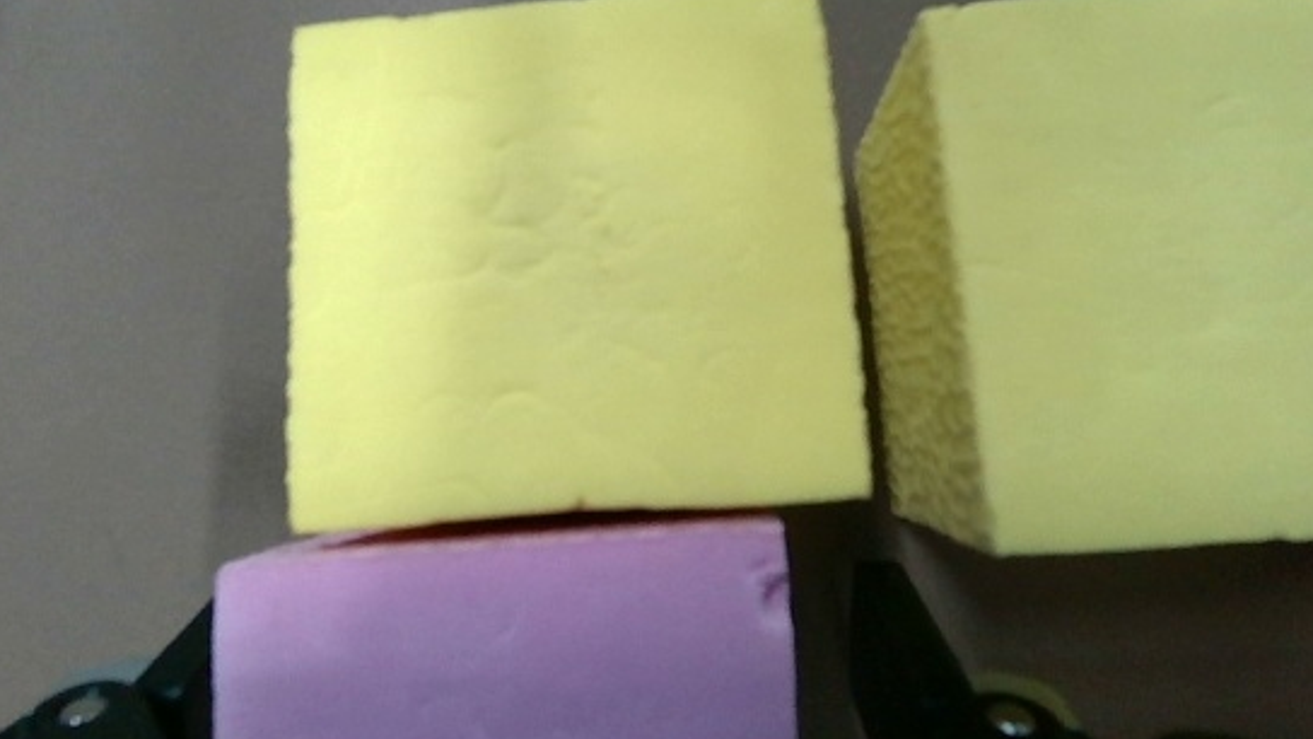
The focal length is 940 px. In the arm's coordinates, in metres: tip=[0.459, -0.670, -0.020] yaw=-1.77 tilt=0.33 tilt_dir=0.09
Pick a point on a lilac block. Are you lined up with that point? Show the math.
Lilac block: at (505, 665)
Where the gripper would land: (578, 608)
Gap right in the picture: about 0.004 m
Gap up in the picture: about 0.005 m (measured in the arm's xy plane; from this camera angle, the point appears below the landing spot)
Picture right, in the arm's axes = (cos(yaw), sin(yaw)) = (cos(-1.77), sin(-1.77)) = (-0.198, -0.980)
Picture up, in the arm's axes = (-sin(yaw), cos(yaw)) = (0.980, -0.198)
Move = gap right * picture right + gap up * picture up = 0.004 * (-0.198, -0.980) + 0.005 * (0.980, -0.198) = (0.004, -0.005) m
Goal = tip + move = (0.459, -0.670) + (0.004, -0.005) = (0.463, -0.675) m
Distance to move = sqrt(0.004^2 + (-0.005)^2) = 0.006 m
Lined up (within 0.02 m)? 0.006 < 0.02, so yes
